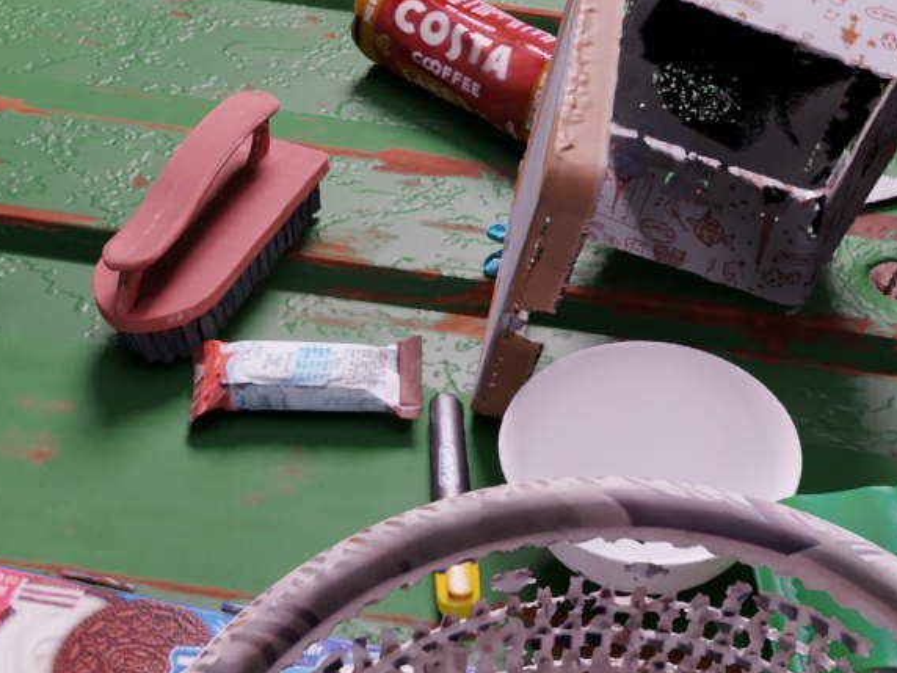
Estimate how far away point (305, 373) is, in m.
0.626
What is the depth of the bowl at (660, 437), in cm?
58.2
